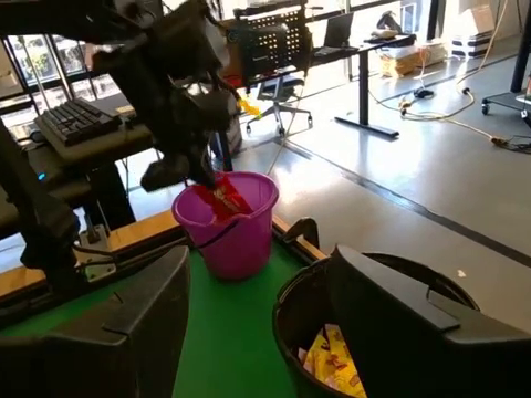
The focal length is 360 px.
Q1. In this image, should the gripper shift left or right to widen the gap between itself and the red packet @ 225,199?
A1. right

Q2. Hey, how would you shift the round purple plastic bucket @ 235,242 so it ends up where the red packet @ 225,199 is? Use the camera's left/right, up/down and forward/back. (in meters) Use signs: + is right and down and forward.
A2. (-0.015, -0.063, +0.008)

